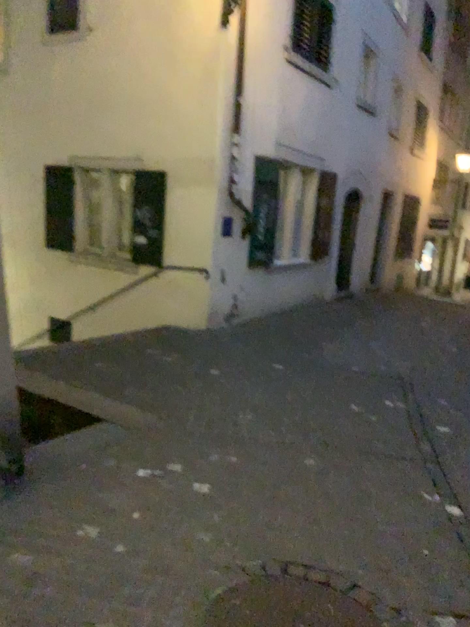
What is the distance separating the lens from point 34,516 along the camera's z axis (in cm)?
258

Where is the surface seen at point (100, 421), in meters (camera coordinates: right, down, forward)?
(-1.04, 0.89, 4.08)

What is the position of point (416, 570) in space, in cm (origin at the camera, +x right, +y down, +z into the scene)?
(85, 123, 244)

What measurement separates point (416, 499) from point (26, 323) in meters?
2.58

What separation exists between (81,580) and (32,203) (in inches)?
79.0

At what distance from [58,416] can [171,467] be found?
1443 millimetres

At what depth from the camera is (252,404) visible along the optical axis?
4.68m

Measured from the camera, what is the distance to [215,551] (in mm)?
2416

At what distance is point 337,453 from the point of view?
386 cm

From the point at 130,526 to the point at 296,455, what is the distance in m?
1.49

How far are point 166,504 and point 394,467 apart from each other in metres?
1.74

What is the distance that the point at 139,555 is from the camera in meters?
2.31

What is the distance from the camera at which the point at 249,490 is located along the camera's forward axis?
3.09 metres

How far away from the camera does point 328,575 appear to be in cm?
230

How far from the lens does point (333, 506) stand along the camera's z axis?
9.86ft

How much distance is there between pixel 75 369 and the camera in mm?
4836

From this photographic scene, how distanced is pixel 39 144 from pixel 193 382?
2.63m

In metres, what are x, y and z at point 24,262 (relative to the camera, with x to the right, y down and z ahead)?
(-1.19, -0.25, 2.98)
